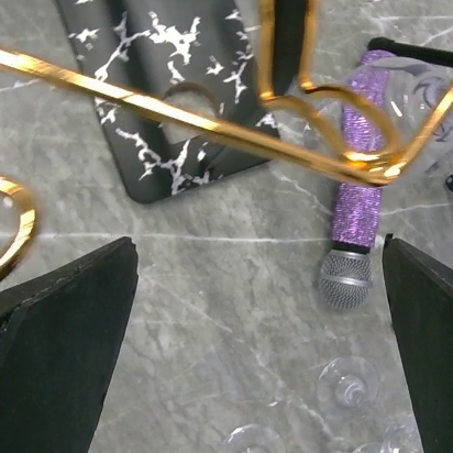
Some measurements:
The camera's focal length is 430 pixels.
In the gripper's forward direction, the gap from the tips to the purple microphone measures 10.9 cm.
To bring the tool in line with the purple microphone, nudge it right.
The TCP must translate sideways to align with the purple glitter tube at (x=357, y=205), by 8.0 cm right.
